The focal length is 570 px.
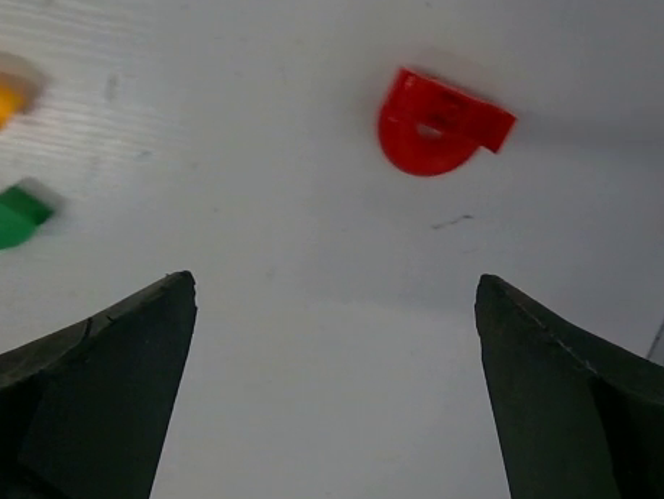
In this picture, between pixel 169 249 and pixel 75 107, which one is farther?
pixel 169 249

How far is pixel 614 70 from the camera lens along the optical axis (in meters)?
0.220

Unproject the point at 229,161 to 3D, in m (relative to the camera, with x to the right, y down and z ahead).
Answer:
(-0.042, -0.037, 0.236)

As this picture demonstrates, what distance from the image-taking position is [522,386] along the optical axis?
108mm

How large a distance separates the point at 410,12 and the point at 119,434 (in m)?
0.174

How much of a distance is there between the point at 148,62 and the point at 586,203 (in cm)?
19.4

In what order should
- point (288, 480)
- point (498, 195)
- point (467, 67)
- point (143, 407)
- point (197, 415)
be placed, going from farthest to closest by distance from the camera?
point (288, 480)
point (197, 415)
point (498, 195)
point (467, 67)
point (143, 407)

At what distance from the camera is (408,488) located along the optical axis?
33.0 cm

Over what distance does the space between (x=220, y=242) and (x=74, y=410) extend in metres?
0.165

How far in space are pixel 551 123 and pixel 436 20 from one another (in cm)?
6.6

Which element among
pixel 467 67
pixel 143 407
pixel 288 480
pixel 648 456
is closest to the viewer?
pixel 648 456

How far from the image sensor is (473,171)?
24.0 centimetres

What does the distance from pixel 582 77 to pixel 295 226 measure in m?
0.134

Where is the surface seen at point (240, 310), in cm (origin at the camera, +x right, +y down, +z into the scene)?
(-4.2, 2.8, 27.0)

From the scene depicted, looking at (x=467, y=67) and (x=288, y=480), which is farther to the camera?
(x=288, y=480)

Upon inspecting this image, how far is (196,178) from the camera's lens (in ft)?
0.784

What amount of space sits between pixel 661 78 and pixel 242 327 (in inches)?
8.41

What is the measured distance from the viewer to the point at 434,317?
0.902 feet

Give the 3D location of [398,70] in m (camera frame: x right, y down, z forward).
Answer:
(0.026, -0.071, 0.219)

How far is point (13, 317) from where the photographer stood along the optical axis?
0.270 m

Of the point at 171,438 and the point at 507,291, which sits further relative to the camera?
the point at 171,438

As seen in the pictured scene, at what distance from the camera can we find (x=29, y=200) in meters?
0.236

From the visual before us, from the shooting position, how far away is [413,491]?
0.331 meters
